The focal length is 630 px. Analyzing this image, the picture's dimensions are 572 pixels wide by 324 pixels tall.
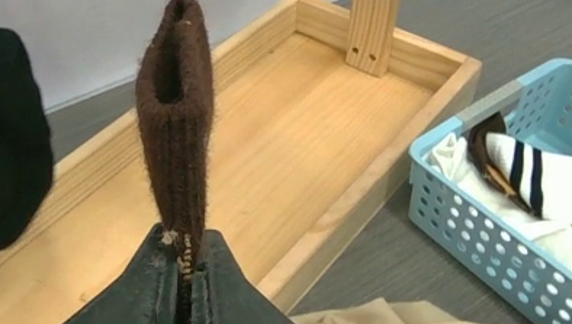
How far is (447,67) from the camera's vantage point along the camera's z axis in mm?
677

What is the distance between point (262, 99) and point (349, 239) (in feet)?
0.669

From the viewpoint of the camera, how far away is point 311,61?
73.8cm

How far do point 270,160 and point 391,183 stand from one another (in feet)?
0.389

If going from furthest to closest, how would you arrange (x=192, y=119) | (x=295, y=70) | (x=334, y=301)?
(x=295, y=70) > (x=334, y=301) > (x=192, y=119)

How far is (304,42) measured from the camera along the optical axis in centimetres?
76.5

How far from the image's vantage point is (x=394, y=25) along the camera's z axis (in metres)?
0.679

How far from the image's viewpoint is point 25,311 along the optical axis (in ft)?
1.626

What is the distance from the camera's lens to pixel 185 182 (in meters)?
0.108

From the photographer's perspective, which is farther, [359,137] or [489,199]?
[359,137]

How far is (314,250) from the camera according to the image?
496 millimetres

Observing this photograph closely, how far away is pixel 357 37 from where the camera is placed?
704mm

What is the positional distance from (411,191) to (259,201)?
0.143 m

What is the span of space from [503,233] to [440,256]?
8.4 cm

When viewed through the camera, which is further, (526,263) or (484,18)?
(484,18)

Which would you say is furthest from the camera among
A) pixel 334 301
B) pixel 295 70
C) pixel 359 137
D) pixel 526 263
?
pixel 295 70

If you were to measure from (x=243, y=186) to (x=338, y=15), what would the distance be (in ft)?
0.804

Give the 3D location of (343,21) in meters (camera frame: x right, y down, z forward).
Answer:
(0.062, -0.159, 0.723)

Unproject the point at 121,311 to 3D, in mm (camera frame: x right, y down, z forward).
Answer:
(-24, 21, 88)

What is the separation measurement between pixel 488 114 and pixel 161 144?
0.514 m

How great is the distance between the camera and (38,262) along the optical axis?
530mm

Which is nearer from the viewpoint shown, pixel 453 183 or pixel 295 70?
pixel 453 183

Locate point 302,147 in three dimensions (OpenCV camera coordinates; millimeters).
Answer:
(15, -15, 641)
